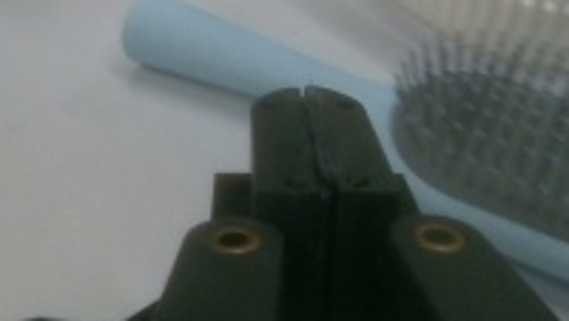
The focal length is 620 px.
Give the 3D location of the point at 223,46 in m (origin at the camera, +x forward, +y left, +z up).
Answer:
(0.236, 0.024, 0.044)

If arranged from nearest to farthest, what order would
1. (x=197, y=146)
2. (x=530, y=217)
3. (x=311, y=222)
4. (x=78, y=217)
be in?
1. (x=311, y=222)
2. (x=530, y=217)
3. (x=78, y=217)
4. (x=197, y=146)

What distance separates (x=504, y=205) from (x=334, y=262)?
0.390 ft

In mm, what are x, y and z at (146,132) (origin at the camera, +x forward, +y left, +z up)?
(232, 53, 11)

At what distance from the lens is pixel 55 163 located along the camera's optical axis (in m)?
0.22

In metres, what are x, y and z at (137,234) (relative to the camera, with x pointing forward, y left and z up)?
(0.203, 0.048, -0.024)

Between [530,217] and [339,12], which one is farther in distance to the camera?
[339,12]

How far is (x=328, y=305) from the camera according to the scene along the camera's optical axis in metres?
0.08

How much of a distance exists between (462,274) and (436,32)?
0.22 m

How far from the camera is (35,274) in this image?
19.2cm

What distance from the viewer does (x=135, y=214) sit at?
8.18 inches

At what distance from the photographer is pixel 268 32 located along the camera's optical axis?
0.27 meters

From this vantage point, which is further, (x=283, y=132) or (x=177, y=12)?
(x=177, y=12)

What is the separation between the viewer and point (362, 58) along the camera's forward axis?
0.26m

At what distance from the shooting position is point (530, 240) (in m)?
0.18

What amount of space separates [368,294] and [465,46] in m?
0.20

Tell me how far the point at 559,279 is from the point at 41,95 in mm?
197

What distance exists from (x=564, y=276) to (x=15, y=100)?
0.20m

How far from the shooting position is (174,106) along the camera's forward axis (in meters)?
0.24

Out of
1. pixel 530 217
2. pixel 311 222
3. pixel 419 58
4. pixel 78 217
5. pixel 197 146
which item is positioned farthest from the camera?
pixel 419 58

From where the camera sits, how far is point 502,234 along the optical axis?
185 millimetres

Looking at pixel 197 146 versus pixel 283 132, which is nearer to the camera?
pixel 283 132
